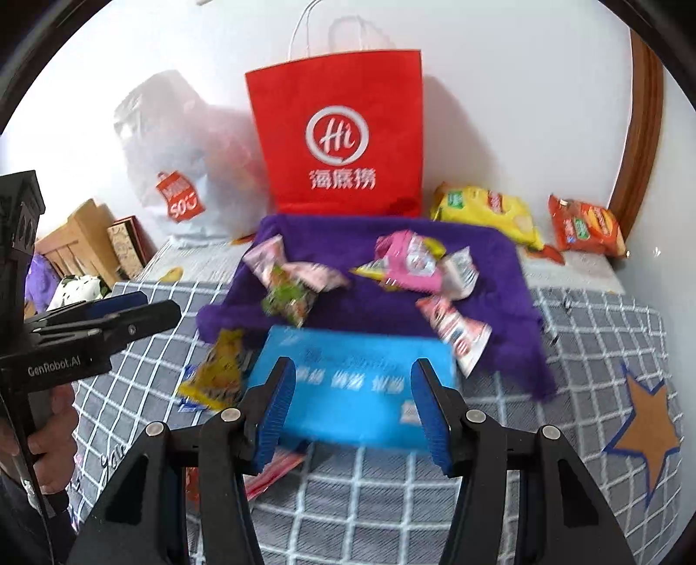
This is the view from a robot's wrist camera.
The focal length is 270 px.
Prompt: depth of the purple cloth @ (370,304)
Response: 30.7 cm

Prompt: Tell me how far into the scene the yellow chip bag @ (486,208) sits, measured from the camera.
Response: 37.1 cm

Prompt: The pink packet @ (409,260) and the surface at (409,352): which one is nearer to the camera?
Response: the surface at (409,352)

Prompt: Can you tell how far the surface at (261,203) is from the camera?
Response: 41.7 cm

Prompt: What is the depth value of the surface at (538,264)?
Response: 33.6 cm

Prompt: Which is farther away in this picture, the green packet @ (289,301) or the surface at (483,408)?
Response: the green packet @ (289,301)

